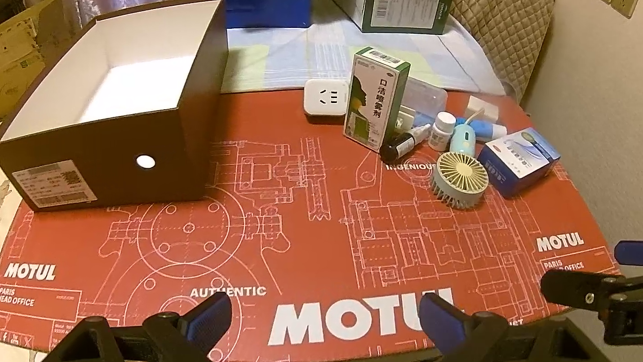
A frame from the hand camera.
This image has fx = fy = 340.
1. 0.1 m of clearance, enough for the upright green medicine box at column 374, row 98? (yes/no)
yes
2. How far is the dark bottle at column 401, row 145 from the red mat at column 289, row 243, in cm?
Around 17.5 cm, point to point.
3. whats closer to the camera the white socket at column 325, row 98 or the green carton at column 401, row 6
The white socket.
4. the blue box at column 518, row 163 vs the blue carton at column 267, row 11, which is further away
the blue carton
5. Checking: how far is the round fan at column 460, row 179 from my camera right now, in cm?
Around 34.0 cm.
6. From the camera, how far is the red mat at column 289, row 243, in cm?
The camera is 31.4 cm from the red mat at column 289, row 243.
